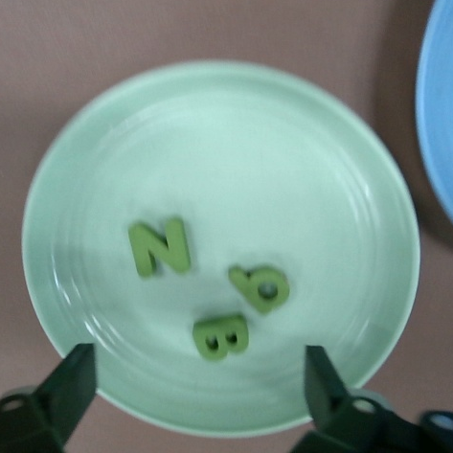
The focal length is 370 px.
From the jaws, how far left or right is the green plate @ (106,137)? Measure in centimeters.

left: 4.8

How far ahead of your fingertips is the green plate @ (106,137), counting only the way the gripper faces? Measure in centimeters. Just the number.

2.9

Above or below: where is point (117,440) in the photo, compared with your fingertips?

below

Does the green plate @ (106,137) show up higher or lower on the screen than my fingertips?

higher

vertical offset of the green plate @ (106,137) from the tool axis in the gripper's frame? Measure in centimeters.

up: 10.5

